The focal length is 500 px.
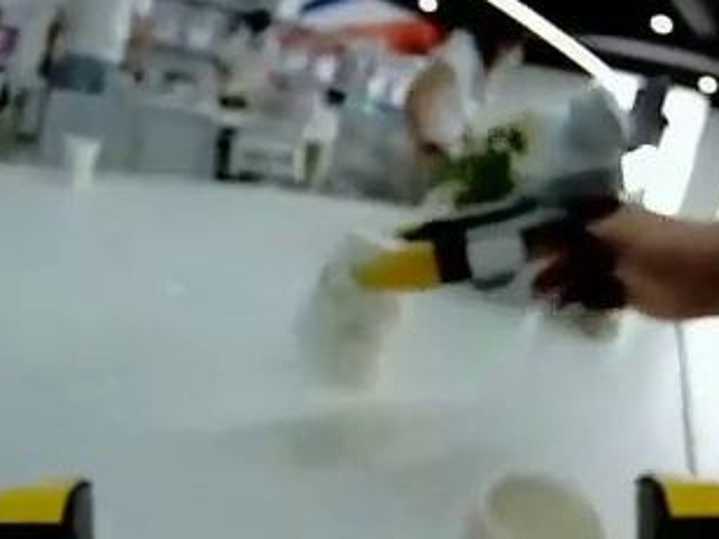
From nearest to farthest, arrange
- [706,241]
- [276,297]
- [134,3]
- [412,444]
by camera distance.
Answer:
[706,241] < [412,444] < [276,297] < [134,3]

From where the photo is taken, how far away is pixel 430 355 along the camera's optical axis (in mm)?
602

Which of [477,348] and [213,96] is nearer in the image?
[477,348]

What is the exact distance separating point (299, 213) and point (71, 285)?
2.168 feet

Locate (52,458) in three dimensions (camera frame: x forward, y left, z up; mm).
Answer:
(276, 211, -130)

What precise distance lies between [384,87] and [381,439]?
5167mm

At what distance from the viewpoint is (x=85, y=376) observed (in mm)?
370

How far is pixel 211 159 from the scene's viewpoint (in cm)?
121.5

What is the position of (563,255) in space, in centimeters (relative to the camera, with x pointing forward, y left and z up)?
(29.0, -12.7, 0.9)

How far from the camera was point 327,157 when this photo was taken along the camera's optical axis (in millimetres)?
2969

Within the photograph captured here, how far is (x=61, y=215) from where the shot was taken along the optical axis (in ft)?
2.269

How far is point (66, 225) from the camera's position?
2.158 feet

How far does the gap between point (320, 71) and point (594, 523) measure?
212.03 inches

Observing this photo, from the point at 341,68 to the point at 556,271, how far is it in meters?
5.256

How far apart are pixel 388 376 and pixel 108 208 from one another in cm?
57.9

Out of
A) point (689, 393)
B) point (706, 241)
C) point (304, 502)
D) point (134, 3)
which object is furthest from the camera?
point (134, 3)

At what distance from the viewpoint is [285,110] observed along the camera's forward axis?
304.7cm

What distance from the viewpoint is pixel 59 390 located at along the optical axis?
34.3 cm

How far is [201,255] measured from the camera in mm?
703

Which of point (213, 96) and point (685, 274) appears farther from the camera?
point (213, 96)

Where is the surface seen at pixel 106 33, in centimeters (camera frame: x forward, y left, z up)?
(192.9, 118.7, 111.2)

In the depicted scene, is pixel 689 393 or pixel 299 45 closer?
pixel 689 393

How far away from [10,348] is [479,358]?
54.5cm
